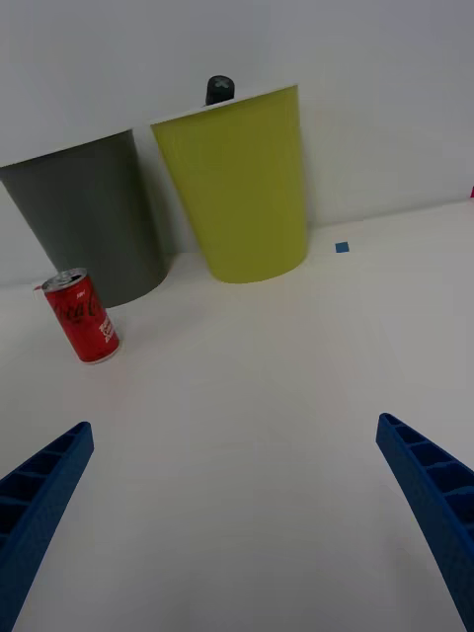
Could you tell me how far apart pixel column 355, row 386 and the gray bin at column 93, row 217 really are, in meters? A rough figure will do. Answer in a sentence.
It's about 0.40 m.
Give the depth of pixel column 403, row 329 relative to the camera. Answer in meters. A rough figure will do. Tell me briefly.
Maybe 0.38 m.
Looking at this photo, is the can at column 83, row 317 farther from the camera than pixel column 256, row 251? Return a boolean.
False
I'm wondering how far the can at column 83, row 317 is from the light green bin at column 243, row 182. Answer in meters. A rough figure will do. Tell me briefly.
0.25 m
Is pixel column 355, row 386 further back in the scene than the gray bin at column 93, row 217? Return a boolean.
False
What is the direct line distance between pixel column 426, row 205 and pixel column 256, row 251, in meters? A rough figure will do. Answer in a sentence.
The distance is about 0.33 m.
